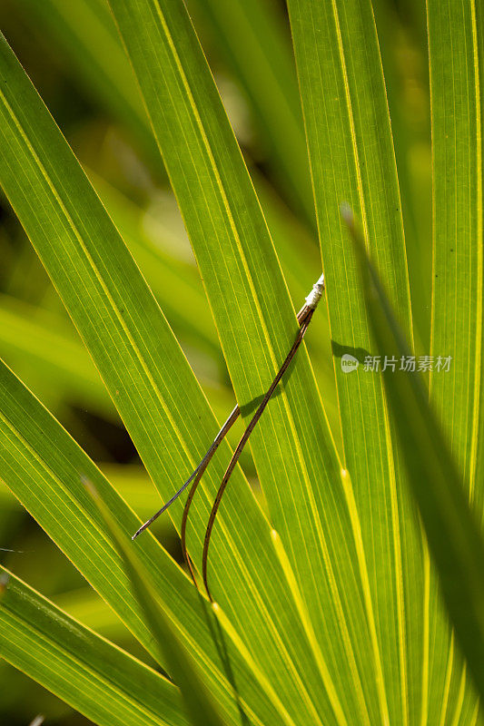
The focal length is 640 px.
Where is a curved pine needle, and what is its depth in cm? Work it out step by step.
Position in the image: (245, 439)
Edge pixels: (207, 594), (305, 306)
Apparent size = √((305 - 207)² + (594 - 306)²) = 304 px
True size ≈ 12.5 cm
Distance = focal length × true size / apparent size = 640 × 12.5 / 304 = 26.3 cm
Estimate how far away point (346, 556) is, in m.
0.269
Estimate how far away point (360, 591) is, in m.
0.270
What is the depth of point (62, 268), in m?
0.254
